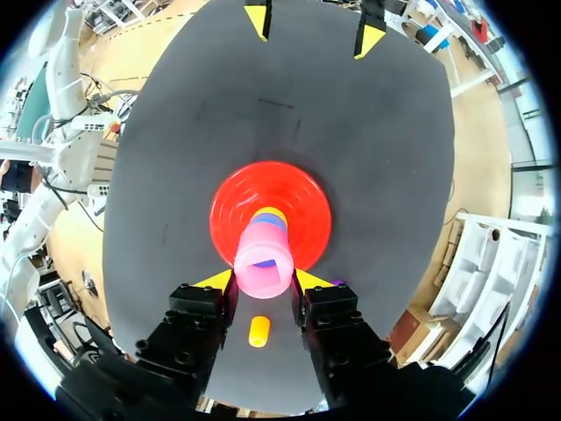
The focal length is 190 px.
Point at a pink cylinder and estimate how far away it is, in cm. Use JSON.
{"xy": [267, 247], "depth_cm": 10.6}
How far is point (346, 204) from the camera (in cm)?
25.3
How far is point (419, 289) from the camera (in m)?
0.24
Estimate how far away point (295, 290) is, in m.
0.10
